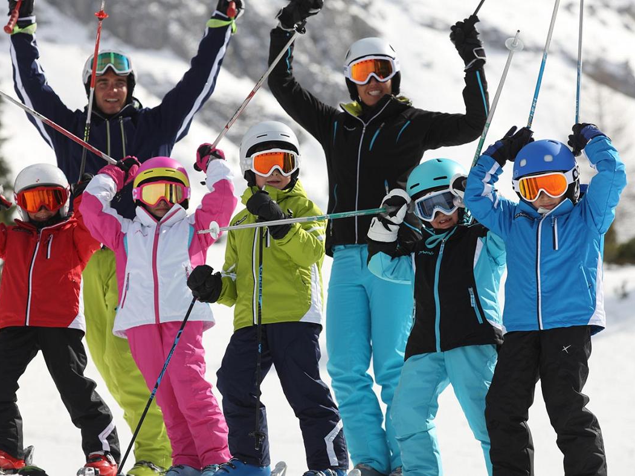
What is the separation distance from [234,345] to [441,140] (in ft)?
6.09

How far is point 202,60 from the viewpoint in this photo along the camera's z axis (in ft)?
41.5

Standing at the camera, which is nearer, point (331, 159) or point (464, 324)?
point (464, 324)

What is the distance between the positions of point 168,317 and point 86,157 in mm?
1981

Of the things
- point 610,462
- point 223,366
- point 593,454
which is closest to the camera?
point 593,454

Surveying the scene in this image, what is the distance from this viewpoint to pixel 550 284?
954 cm

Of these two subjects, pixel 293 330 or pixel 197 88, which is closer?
pixel 293 330

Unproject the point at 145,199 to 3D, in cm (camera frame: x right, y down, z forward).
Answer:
(-99, -22, 1116)

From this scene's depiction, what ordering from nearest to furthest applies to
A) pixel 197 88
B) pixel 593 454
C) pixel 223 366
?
pixel 593 454 < pixel 223 366 < pixel 197 88

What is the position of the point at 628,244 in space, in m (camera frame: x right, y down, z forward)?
(6.55, 0.15, 40.89)

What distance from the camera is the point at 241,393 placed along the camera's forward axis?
10435 millimetres

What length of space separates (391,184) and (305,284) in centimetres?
103

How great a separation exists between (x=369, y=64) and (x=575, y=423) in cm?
343

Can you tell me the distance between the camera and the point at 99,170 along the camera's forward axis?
12.0 metres

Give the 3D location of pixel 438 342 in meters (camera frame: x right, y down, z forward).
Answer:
(0.62, 0.53, 9.93)

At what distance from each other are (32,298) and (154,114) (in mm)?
1927

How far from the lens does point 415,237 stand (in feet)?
34.4

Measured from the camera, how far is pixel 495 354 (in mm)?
9983

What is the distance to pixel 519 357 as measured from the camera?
941cm

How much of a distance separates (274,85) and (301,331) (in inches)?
94.9

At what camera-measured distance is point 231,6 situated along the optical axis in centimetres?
1266

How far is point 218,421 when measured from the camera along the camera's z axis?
35.1ft

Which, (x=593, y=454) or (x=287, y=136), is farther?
(x=287, y=136)
